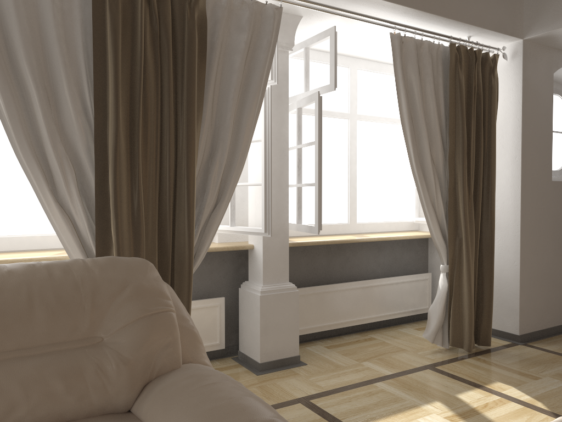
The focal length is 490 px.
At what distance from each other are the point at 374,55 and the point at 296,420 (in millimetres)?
2936

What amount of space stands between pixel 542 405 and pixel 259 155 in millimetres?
2162

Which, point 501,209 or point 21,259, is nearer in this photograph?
point 21,259

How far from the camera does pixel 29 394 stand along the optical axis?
53.7 inches

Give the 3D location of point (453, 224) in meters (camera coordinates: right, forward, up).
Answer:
(1.23, 3.47, -0.10)

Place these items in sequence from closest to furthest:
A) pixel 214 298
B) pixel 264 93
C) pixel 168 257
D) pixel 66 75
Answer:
1. pixel 66 75
2. pixel 168 257
3. pixel 264 93
4. pixel 214 298

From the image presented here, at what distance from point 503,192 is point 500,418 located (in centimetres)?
192

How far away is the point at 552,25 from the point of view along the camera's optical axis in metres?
3.47

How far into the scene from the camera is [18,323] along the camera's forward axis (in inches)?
57.0

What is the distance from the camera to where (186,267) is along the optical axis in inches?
94.1

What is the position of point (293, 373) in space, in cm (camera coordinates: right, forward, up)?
(8, 308, -103)

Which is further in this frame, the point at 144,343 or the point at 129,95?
the point at 129,95

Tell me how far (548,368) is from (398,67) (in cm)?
220

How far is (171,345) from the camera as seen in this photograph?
1622 millimetres

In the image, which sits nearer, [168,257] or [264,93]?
[168,257]

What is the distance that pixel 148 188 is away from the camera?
234 cm

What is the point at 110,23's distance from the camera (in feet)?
7.19

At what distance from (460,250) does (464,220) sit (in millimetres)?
226

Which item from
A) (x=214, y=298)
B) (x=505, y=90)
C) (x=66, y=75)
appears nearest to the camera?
(x=66, y=75)

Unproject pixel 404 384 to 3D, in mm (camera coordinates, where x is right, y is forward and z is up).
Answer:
(740, 2910, -1035)

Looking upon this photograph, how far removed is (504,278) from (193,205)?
267cm

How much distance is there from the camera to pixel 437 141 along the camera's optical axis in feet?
11.3

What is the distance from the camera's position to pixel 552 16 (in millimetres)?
3468
